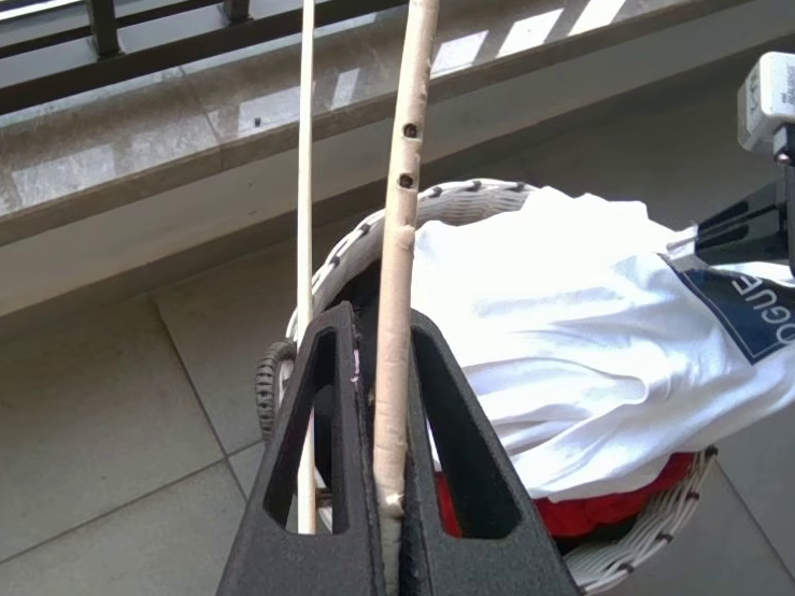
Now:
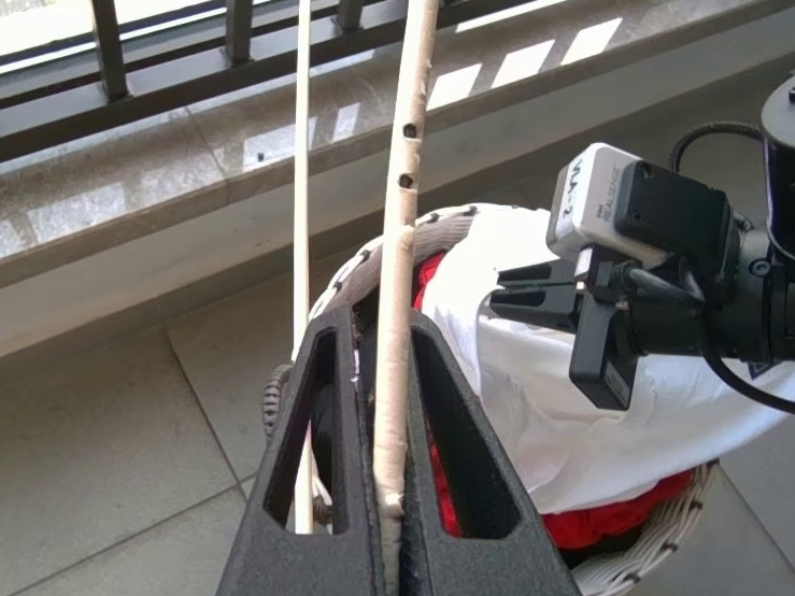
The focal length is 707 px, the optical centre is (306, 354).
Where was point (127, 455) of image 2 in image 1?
[113, 426]
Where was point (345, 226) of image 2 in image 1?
[345, 195]
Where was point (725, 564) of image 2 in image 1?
[710, 548]
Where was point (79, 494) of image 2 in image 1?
[62, 465]
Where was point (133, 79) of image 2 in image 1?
[125, 34]
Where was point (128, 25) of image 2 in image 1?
out of view
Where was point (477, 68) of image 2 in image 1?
[483, 35]
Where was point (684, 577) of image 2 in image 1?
[672, 561]
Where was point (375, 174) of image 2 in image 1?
[377, 144]
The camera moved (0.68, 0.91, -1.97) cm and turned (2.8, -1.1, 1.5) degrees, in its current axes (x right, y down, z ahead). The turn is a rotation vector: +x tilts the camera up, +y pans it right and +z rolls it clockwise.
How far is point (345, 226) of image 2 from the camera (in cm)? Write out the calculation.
In image 1: (345, 195)
Lens distortion: small
Corrected for the turn = (345, 195) rotated by (-2.8, 1.1, -1.5) degrees = (354, 230)
Disparity in x = 354 - 345 = 9 px, too small to triangulate
Estimated depth ≈ 95.9 cm
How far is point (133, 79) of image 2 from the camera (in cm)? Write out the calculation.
In image 1: (125, 34)
Lens distortion: small
Corrected for the turn = (125, 34) rotated by (-2.8, 1.1, -1.5) degrees = (135, 81)
Disparity in x = 135 - 133 = 2 px, too small to triangulate
Estimated depth ≈ 66.7 cm
